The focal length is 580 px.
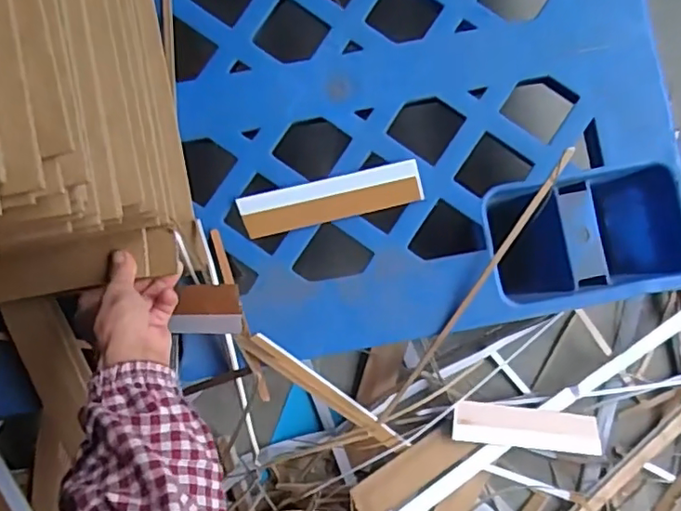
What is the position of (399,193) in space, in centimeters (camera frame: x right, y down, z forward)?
(5.8, -6.2, 57.7)

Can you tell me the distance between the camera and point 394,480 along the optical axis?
25.20 inches

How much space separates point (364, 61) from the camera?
0.59 m

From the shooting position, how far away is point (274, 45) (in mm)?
699

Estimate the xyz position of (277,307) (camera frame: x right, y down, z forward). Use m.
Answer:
(-0.063, 0.051, 0.574)

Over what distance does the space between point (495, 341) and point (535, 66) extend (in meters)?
0.32

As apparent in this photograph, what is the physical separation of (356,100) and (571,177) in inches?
9.13

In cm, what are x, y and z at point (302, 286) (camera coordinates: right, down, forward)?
(-3.8, 3.1, 57.8)

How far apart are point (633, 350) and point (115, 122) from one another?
24.41 inches

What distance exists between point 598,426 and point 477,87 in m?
0.43

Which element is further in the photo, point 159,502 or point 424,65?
point 424,65

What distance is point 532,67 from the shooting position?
58.7 centimetres

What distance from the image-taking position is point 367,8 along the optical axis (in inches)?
22.94

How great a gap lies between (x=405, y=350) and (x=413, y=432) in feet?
0.32

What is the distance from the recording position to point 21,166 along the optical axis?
274 mm

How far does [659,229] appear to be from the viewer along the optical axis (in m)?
0.62

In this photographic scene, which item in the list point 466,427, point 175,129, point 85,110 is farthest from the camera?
point 466,427

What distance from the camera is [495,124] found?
23.00 inches

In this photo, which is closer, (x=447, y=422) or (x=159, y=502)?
(x=159, y=502)

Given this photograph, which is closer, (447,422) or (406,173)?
(406,173)

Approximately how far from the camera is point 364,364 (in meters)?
0.69

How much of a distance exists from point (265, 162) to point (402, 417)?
33.3 centimetres

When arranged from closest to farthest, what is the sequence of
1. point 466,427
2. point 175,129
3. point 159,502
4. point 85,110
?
1. point 159,502
2. point 85,110
3. point 175,129
4. point 466,427
